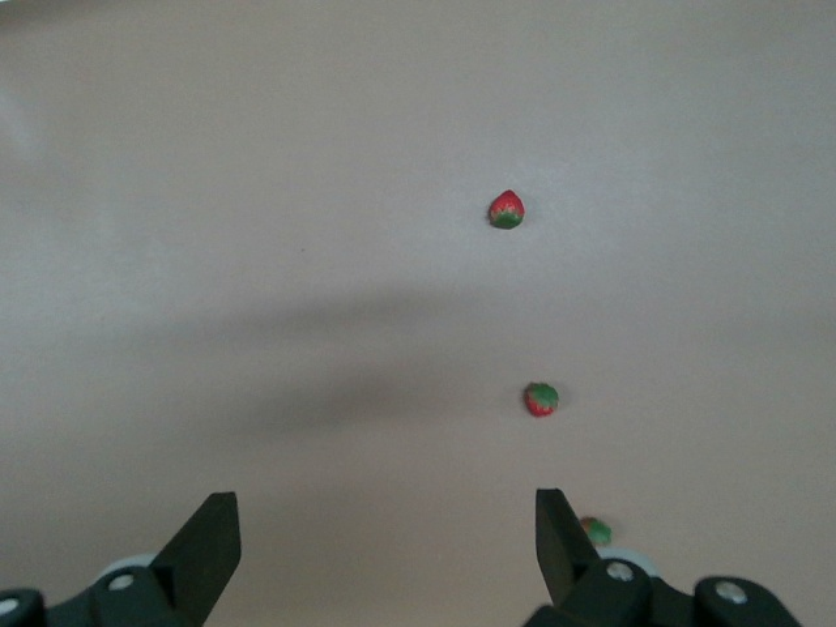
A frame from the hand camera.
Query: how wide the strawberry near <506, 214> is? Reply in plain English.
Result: My estimate is 0.035 m.
